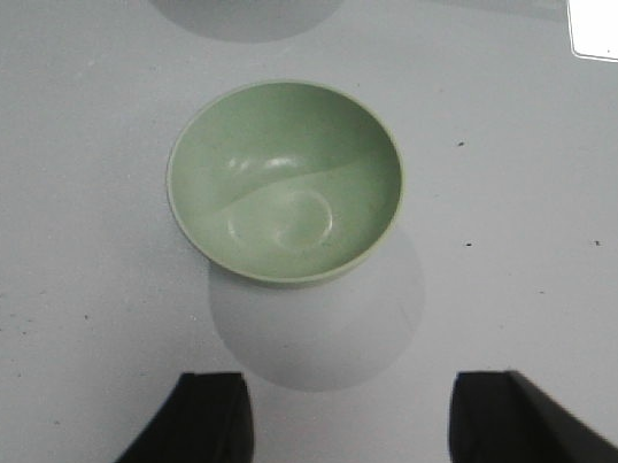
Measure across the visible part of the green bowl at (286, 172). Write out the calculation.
True size ≈ 13.4 cm
Edges: (168, 183), (401, 183)
Size in the image = 401 − 168 = 233 px
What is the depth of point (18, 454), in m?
0.309
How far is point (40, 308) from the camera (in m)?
0.341
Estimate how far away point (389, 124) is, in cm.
41.4
